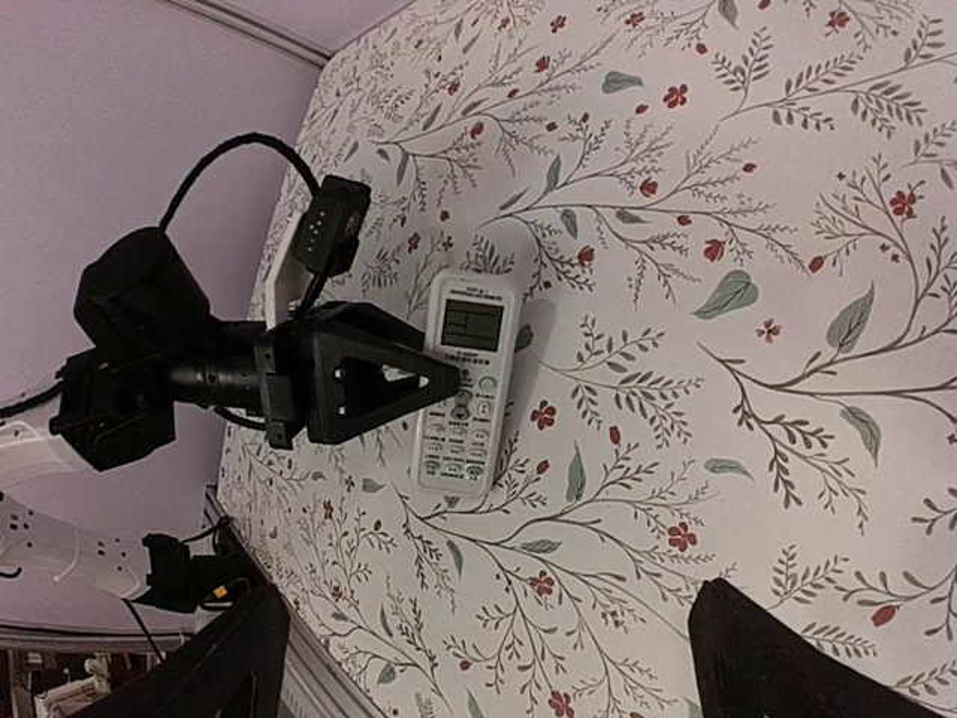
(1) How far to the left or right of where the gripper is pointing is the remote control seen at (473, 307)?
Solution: left 0.4 centimetres
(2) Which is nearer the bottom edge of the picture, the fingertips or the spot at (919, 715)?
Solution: the spot at (919, 715)
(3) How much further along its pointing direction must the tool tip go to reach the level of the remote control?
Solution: 19.3 centimetres
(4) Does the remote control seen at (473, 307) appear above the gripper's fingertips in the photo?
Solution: yes
